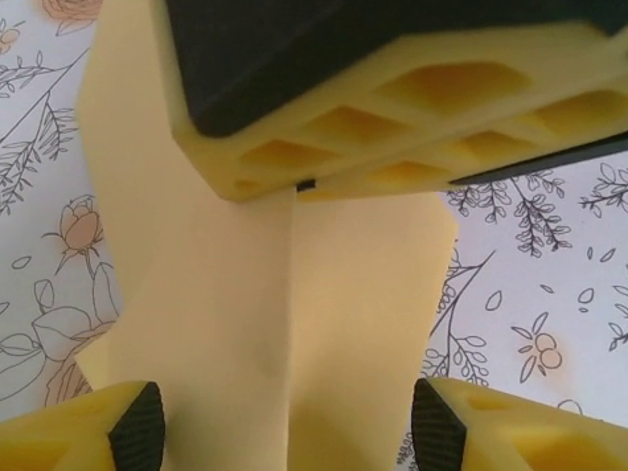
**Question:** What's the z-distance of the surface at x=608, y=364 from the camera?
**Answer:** The surface at x=608, y=364 lies at roughly 13.3 cm from the camera.

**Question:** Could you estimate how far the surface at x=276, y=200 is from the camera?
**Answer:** From where the picture was taken, the surface at x=276, y=200 is about 8.0 cm away.

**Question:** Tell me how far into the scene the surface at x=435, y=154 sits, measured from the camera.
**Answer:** Along the camera's viewing axis, the surface at x=435, y=154 is 6.1 cm out.

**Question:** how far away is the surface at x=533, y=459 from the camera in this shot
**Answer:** Judging by eye, the surface at x=533, y=459 is 7.5 cm from the camera.

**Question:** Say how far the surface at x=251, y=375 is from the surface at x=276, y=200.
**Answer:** Straight-line distance, the surface at x=251, y=375 to the surface at x=276, y=200: 3.0 cm.

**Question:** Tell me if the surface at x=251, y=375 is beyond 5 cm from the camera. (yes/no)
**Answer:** Yes.

